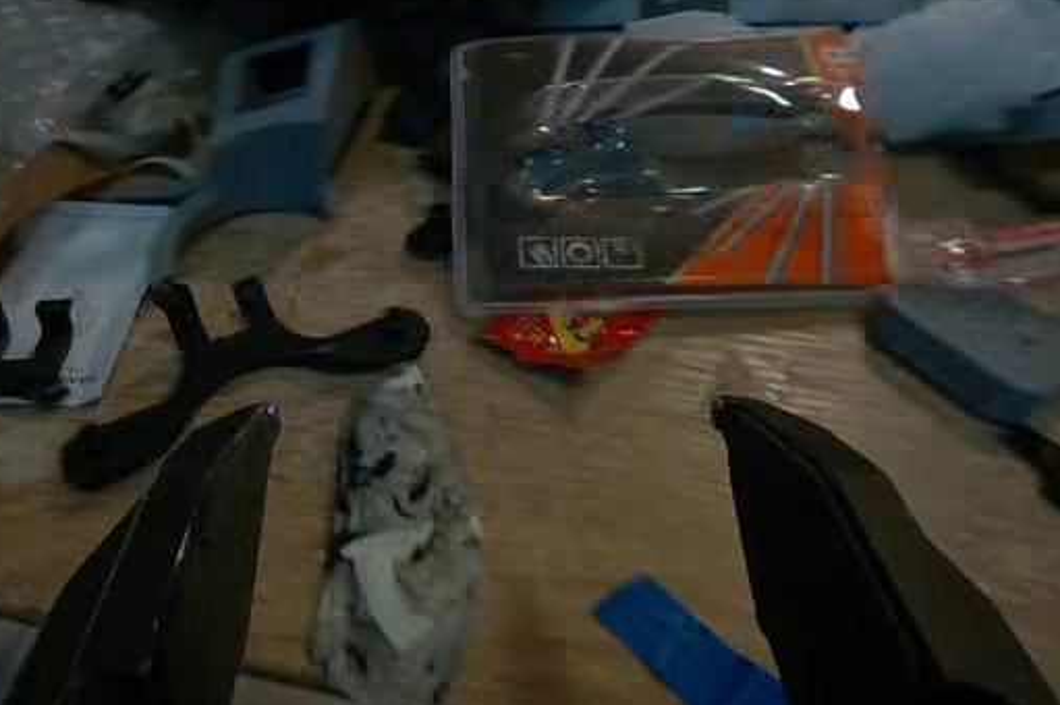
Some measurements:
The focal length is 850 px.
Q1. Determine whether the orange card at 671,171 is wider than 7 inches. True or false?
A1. False.

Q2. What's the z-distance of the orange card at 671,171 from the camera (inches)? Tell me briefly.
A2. 9.5 inches from the camera.

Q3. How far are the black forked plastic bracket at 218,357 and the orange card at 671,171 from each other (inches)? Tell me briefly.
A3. ~5.3 inches

